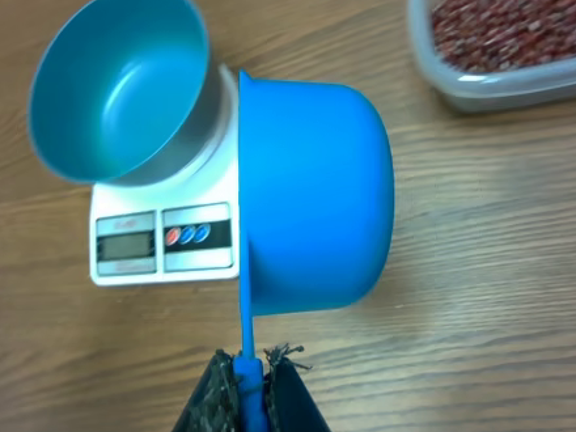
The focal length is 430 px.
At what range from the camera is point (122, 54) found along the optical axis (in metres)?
0.380

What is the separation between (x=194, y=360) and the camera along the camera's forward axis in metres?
0.350

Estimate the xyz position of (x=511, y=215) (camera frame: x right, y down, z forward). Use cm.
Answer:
(15.7, 0.0, 30.9)

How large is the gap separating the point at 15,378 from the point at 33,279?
0.098 metres

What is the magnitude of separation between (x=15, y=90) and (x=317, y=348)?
18.74 inches

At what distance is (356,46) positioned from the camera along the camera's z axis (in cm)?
37.8

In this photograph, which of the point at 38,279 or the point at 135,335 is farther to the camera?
the point at 38,279

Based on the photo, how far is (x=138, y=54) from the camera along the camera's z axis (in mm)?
383

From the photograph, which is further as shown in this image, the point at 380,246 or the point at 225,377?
the point at 380,246

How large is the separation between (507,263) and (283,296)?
0.241 metres

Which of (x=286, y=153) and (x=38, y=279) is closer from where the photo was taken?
(x=286, y=153)

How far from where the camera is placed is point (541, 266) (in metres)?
0.295

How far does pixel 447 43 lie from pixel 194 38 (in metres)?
0.196

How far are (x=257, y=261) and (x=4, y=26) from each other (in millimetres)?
628

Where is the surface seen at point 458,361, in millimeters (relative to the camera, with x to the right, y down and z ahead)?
(116, 100, 295)

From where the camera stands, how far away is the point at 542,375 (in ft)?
0.917

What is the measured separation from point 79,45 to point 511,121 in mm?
355

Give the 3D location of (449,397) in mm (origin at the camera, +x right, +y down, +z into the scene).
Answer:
(109, 123, 291)

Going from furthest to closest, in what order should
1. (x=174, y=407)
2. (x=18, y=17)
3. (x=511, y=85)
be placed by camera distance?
(x=18, y=17)
(x=174, y=407)
(x=511, y=85)

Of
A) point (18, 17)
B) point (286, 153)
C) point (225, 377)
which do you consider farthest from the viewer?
point (18, 17)

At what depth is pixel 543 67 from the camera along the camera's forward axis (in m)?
0.255

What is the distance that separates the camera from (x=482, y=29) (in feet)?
0.987

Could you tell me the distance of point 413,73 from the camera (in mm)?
357
